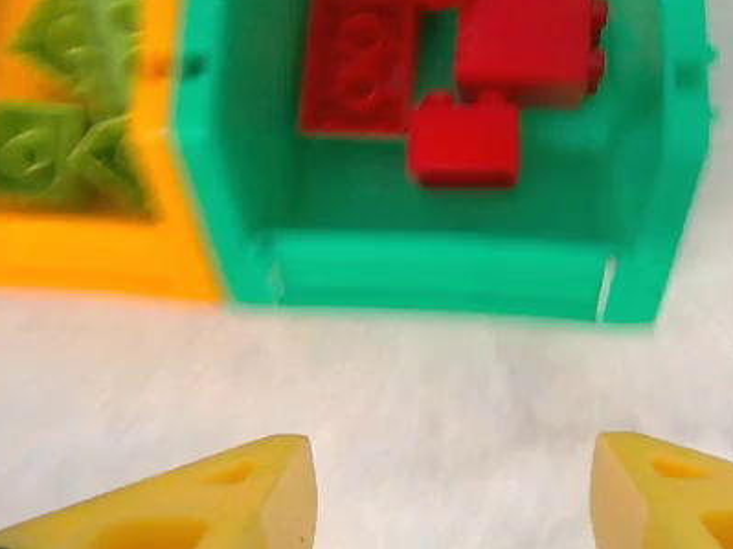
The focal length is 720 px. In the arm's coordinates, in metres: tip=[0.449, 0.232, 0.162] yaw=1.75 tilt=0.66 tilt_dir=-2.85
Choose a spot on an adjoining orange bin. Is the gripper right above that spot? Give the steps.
Adjoining orange bin: at (46, 256)
Where the gripper would land: (488, 397)
Error right in the image ≈ -0.124 m
Error up in the image ≈ 0.043 m
Image right, in the arm's axes = (cos(yaw), sin(yaw)) = (cos(1.75), sin(1.75)) = (-0.178, 0.984)
Image up, in the arm's axes = (-sin(yaw), cos(yaw)) = (-0.984, -0.178)
Move = error right × image right + error up × image up = -0.124 × (-0.178, 0.984) + 0.043 × (-0.984, -0.178) = (-0.020, -0.130) m
New position = tip + move = (0.449, 0.232) + (-0.020, -0.130) = (0.429, 0.102) m
Length of the move = √((-0.020)² + (-0.130)²) = 0.132 m
Lined up (within 0.02 m)? 0.132 ≥ 0.02, so no
